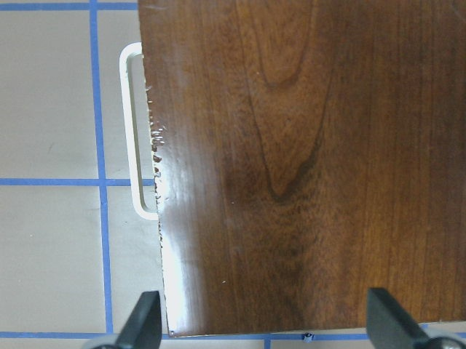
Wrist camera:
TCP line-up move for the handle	left: 107 mm, up: 155 mm
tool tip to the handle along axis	169 mm
